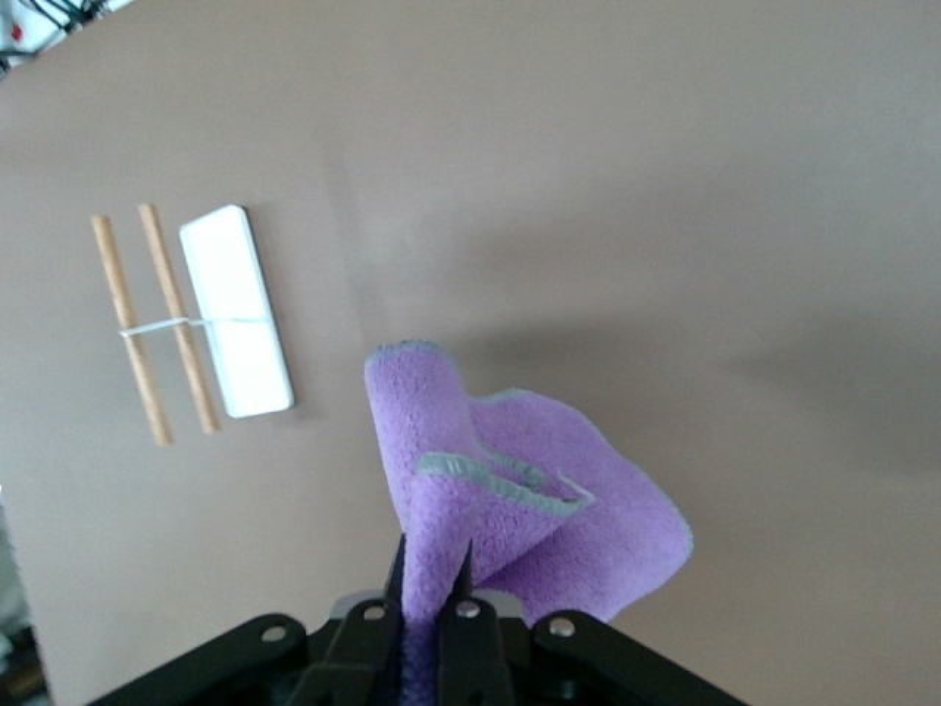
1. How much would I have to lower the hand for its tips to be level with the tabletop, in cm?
35.4
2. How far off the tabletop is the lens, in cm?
48.5
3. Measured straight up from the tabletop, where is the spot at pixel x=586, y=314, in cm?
0.0
